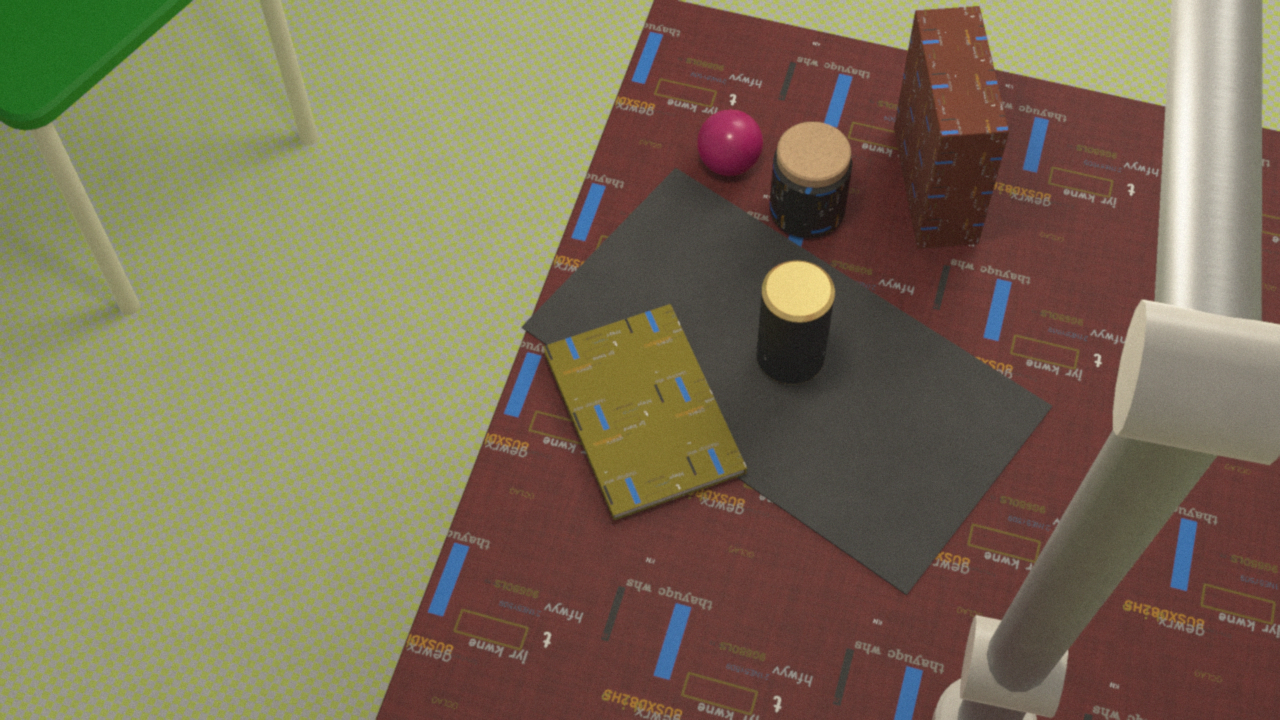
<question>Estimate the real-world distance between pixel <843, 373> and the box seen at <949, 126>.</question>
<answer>~0.25 metres</answer>
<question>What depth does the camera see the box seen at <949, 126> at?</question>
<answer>~1.61 metres</answer>
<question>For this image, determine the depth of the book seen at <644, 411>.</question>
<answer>~1.65 metres</answer>
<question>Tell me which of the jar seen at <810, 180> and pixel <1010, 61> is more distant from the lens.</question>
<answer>pixel <1010, 61></answer>
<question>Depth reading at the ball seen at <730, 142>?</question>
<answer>~1.75 metres</answer>
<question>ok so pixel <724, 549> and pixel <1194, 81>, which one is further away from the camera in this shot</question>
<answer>pixel <724, 549></answer>
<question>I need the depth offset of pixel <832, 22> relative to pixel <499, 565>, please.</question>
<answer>~1.20 metres</answer>
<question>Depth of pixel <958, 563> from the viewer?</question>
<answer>~1.59 metres</answer>
